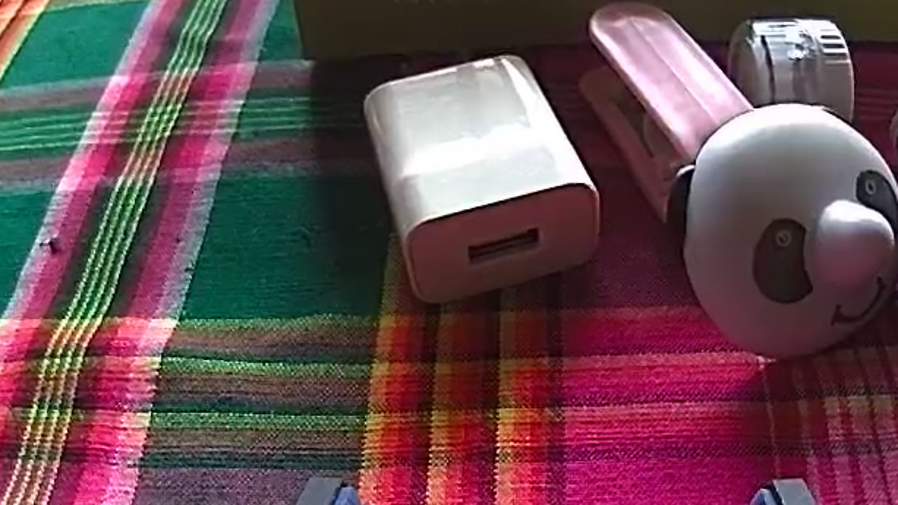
<question>After a horizontal flip of the picture, would the white charger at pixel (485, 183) sit further to the left or right than the round grey panda-face toy?</question>
<answer>Right.</answer>
<question>If you walked around to the far side and faced the camera, would the white charger be on your right or left relative to the round grey panda-face toy?</question>
<answer>Right.</answer>
